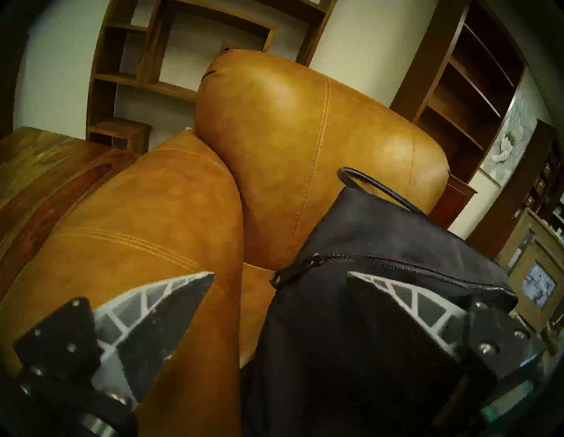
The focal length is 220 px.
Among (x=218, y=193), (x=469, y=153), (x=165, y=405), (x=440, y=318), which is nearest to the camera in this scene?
(x=440, y=318)

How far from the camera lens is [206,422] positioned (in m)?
0.128

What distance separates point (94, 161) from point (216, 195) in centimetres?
58.5

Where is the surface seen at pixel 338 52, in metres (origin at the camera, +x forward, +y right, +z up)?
(1.262, 0.375, 1.071)

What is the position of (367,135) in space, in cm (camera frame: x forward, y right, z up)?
(50.7, 21.4, 20.0)

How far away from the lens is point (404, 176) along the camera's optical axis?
1.793 feet

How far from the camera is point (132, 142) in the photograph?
1130 mm

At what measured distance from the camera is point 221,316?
0.217 m

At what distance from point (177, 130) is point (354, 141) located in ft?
4.378

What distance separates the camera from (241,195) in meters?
0.490

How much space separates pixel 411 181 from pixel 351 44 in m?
1.237

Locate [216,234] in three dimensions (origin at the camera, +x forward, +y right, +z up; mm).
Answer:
(296, -89, -25)

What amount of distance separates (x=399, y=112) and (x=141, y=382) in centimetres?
178.8

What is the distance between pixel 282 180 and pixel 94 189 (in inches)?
20.41

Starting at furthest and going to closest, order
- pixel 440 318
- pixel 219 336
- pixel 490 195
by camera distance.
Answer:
1. pixel 490 195
2. pixel 219 336
3. pixel 440 318

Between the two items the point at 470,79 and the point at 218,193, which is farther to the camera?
the point at 470,79

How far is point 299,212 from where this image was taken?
48.5 cm

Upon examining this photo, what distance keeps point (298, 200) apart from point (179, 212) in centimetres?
27.3

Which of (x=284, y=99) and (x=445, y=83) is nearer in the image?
(x=284, y=99)

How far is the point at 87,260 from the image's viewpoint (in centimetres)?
16.4

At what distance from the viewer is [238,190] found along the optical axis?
19.44 inches

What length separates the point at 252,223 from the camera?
0.486 meters

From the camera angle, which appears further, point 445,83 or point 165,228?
point 445,83
